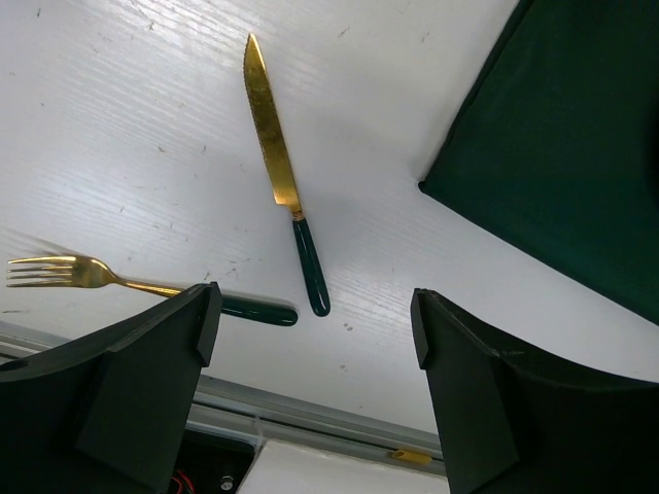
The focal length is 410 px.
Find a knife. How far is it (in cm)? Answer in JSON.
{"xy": [259, 93], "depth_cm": 24.6}
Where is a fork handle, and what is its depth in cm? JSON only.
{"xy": [266, 313], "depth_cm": 30.3}
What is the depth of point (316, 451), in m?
0.374
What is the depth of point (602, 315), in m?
0.364
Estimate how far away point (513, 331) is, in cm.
35.6
